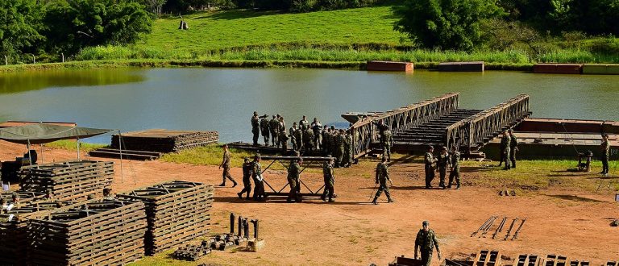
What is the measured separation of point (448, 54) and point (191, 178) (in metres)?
50.9

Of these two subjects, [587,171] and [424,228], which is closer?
[424,228]

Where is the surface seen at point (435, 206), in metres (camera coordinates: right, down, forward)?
(3.88, 2.27, 26.94)

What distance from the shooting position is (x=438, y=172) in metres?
31.9

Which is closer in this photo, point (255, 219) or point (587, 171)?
point (255, 219)

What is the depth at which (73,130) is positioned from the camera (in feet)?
103

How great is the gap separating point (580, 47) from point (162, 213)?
2530 inches

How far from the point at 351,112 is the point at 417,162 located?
13164 mm

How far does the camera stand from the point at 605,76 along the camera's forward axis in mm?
67875

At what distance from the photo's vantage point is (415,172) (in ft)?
106

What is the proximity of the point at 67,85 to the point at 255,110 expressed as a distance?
1014 inches

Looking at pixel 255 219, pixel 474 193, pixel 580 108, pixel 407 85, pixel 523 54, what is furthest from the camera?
pixel 523 54

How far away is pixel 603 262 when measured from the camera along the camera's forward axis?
68.1 ft

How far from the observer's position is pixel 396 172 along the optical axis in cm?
3253

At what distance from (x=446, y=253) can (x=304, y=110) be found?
29.9 m

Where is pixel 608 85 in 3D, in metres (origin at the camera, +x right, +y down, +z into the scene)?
(20.92, -3.36, 61.41)

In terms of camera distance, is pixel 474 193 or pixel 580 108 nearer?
pixel 474 193

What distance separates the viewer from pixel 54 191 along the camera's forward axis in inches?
1047

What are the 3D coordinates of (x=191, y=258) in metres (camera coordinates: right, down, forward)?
(-2.87, 3.05, 21.31)

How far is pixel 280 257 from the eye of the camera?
71.1 ft

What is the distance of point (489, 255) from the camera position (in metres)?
19.8

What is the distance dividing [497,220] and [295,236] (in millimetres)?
5894

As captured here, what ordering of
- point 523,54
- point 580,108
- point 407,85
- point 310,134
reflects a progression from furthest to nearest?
point 523,54, point 407,85, point 580,108, point 310,134
